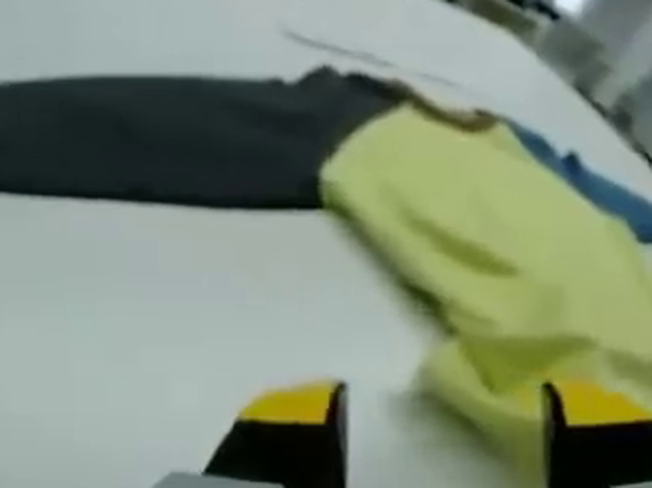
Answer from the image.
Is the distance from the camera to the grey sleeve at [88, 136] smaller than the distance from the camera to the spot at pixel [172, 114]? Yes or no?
Yes.

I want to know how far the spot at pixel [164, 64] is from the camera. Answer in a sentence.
Along the camera's viewing axis, the spot at pixel [164, 64] is 285mm out.

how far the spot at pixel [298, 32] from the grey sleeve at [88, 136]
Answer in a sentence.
A string stretched from the spot at pixel [298, 32] to the grey sleeve at [88, 136] would measure 283mm.

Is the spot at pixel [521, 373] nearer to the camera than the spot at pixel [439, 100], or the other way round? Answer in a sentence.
Between the spot at pixel [439, 100] and the spot at pixel [521, 373], the lens is nearest to the spot at pixel [521, 373].

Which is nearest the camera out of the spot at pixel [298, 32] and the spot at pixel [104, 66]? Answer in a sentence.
Of the two, the spot at pixel [298, 32] and the spot at pixel [104, 66], the one nearest the camera is the spot at pixel [104, 66].

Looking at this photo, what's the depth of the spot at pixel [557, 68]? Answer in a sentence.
From the look of it, the spot at pixel [557, 68] is 2221mm from the camera.

